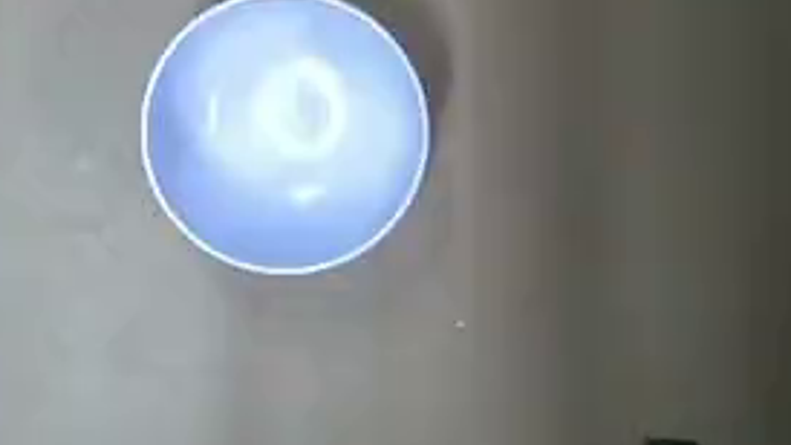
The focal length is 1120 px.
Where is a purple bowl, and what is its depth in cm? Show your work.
Pixel: (287, 125)
Endpoints: (142, 131), (431, 131)
Span in the image = 431 - 142 = 289 px
Physical span ≈ 13.8 cm
Depth = focal length · physical span / span in the image = 1120 · 13.8 / 289 = 53.5 cm
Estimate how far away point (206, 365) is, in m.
0.593
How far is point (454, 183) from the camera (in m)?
0.585
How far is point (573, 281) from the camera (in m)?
0.593
